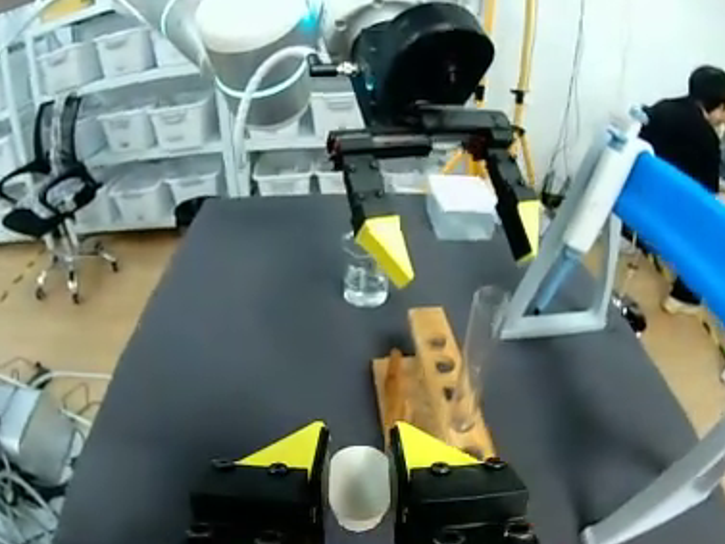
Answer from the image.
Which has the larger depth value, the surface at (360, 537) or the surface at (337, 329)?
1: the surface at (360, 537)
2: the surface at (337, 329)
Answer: 2
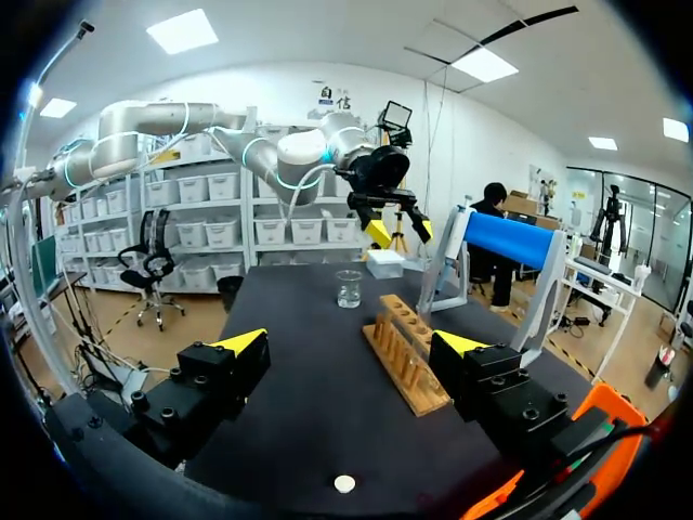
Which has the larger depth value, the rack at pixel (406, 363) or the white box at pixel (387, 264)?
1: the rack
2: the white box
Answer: 2
